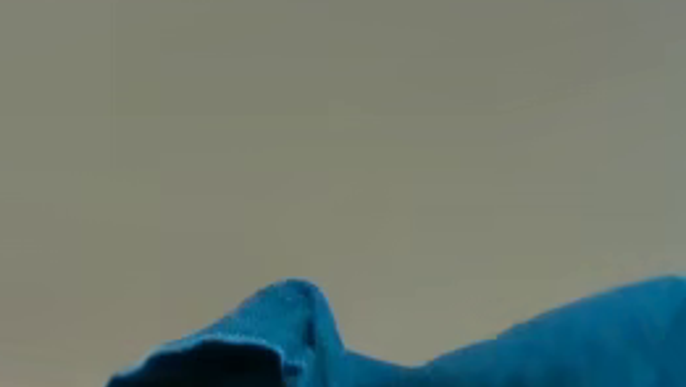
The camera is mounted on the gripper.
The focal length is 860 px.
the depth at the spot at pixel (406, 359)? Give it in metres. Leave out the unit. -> 0.699
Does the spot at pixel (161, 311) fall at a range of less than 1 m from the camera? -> yes
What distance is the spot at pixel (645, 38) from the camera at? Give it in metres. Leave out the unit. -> 0.550
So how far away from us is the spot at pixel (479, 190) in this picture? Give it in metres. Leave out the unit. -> 0.607
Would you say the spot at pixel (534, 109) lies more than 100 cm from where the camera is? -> no
